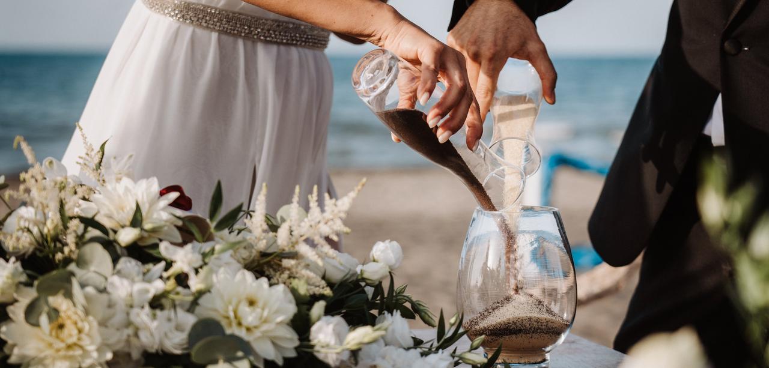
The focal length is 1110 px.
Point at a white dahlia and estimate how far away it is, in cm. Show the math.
Location: (147, 200)
Endpoints: (97, 193), (180, 224)
Span in pixels = √((180 - 97)² + (224 - 193)²) = 89 px
Real span ≈ 8.3 cm
Distance from the camera = focal length × real span / span in pixels = 1110 × 8.3 / 89 = 103.5 cm
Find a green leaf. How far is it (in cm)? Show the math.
Location: (220, 349)
Endpoints: (190, 353), (250, 347)
Span in pixels = √((250 - 190)² + (353 - 347)²) = 60 px
Real span ≈ 5.1 cm
Distance from the camera = focal length × real span / span in pixels = 1110 × 5.1 / 60 = 94.3 cm
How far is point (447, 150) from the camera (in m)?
1.391
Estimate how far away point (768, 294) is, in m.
0.791
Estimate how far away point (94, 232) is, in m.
1.030
